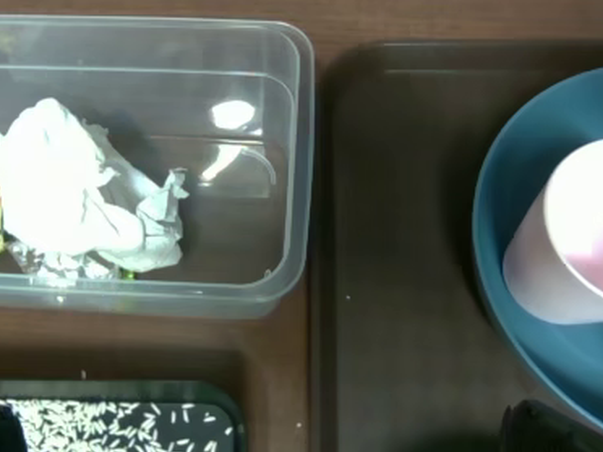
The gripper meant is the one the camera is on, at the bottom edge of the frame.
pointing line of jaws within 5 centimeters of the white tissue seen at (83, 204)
no
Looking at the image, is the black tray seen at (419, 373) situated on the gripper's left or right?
right
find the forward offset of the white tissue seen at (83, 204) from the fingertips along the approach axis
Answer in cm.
~16.5 centimeters
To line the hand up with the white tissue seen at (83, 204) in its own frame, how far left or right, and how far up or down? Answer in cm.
8.4 centimeters left, then 2.2 centimeters down
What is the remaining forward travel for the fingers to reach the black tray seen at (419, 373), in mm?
~152 millimeters
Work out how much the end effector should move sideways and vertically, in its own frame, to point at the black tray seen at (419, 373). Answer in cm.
8.6 centimeters right, then 11.3 centimeters down
